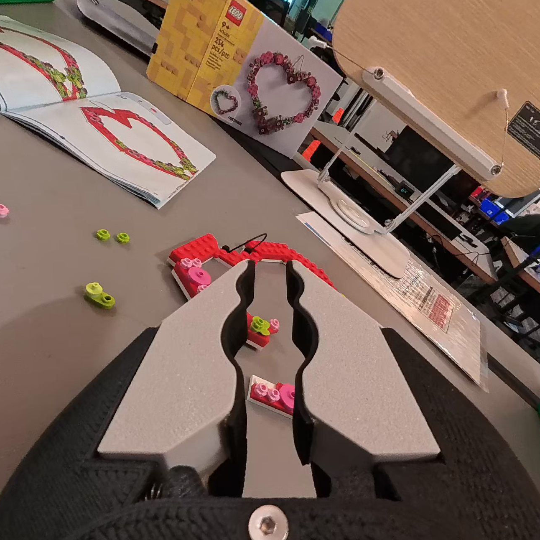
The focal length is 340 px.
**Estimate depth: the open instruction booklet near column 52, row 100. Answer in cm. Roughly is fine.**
roughly 30cm

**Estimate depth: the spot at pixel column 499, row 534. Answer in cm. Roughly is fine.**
roughly 5cm

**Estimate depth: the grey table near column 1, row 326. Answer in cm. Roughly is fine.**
roughly 15cm

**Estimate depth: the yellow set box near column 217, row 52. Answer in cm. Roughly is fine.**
roughly 47cm

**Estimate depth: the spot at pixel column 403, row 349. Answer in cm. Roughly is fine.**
roughly 9cm

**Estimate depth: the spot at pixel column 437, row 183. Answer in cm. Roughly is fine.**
roughly 50cm

